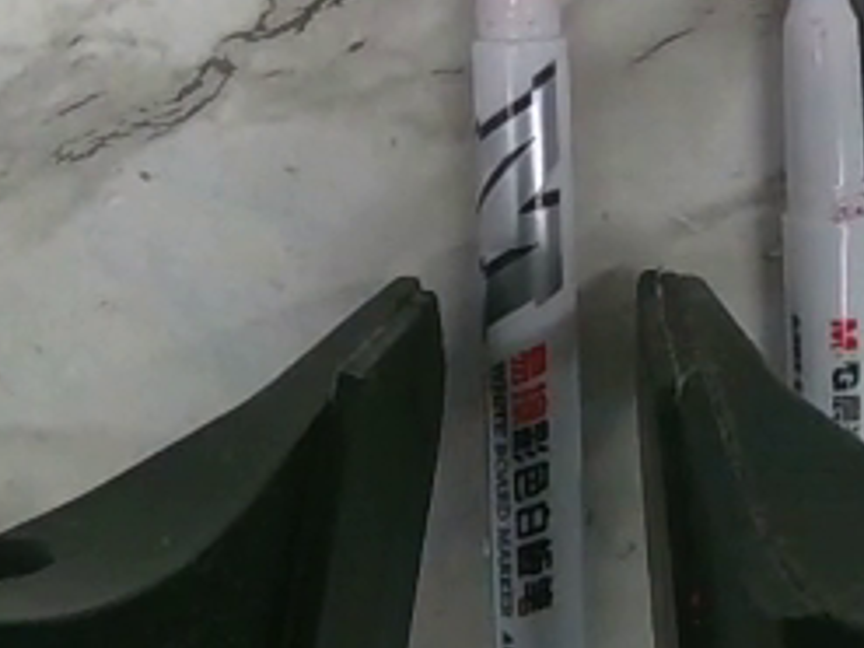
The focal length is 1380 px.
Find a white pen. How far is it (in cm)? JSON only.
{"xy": [515, 152], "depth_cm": 14.3}
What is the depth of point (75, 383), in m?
0.150
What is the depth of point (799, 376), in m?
0.150
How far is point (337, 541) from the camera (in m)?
0.087
